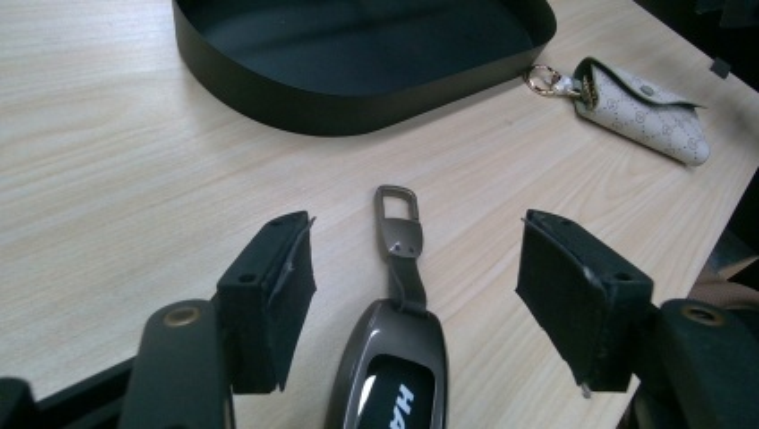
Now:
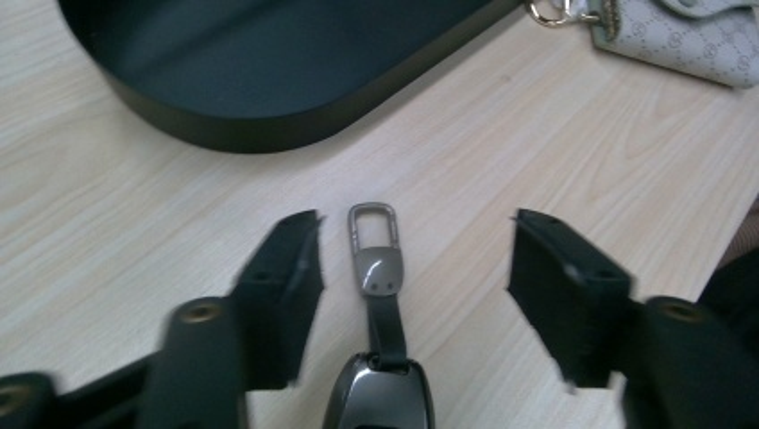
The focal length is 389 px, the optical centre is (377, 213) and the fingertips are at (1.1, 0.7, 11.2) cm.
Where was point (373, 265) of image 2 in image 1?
[396, 232]
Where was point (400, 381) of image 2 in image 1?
[419, 323]
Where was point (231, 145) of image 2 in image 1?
[278, 120]
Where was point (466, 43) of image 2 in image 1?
[477, 92]
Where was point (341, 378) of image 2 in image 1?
[363, 319]
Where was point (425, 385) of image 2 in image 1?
[441, 334]
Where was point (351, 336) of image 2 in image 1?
[374, 289]
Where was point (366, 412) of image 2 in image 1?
[387, 344]
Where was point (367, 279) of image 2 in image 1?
[391, 242]
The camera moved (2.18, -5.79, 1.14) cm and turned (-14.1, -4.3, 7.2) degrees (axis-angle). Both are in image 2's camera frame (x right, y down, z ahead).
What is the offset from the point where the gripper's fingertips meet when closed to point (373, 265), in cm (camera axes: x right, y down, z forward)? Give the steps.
Same point in image 1: (396, 232)
Lens distortion: small
Without the rotation = (396, 232) rotated by (14.1, 4.3, -7.2) degrees = (422, 131)
Shift in y = 131 − 265 = -134 px
Pixels from centre = 131 − 213 = -82 px
Depth = (focal length × move down − pixels from centre × move ahead) ÷ shift = (389 × (-5.79) − (-82) × 1.14) ÷ (-134) = (-2252.31 − (-93.48)) ÷ (-134) = -2158.83 ÷ (-134) = 16.1 cm
Right of the camera = (x − centre x) × depth ÷ focal length = (373 − 377) × 16.1 ÷ 389 = -0.2 cm
Down from the camera = (y − centre y) × depth ÷ focal length = (265 − 213) × 16.1 ÷ 389 = 2.2 cm
From the fingertips = (right, down, depth) − fingertips = (-0.2, 2.2, 16.1) − (1.1, 0.7, 11.2) = (-1.3, 1.5, 4.9) cm
Is that point where the fingertips would close? no
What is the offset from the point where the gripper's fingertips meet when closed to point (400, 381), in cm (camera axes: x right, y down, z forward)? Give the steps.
Same point in image 1: (419, 323)
Lens distortion: small
Without the rotation = (419, 323) rotated by (14.1, 4.3, -7.2) degrees = (454, 218)
Shift in y = 218 − 381 = -163 px
Pixels from centre = 218 − 213 = 5 px
Depth = (focal length × move down − pixels from centre × move ahead) ÷ shift = (389 × (-5.79) − 5 × 1.14) ÷ (-163) = (-2252.31 − 5.7) ÷ (-163) = -2258.01 ÷ (-163) = 13.9 cm
Right of the camera = (x − centre x) × depth ÷ focal length = (400 − 377) × 13.9 ÷ 389 = 0.8 cm
Down from the camera = (y − centre y) × depth ÷ focal length = (381 − 213) × 13.9 ÷ 389 = 6.0 cm
From the fingertips = (right, down, depth) − fingertips = (0.8, 6.0, 13.9) − (1.1, 0.7, 11.2) = (-0.3, 5.3, 2.7) cm
Is that point where the fingertips would close? no
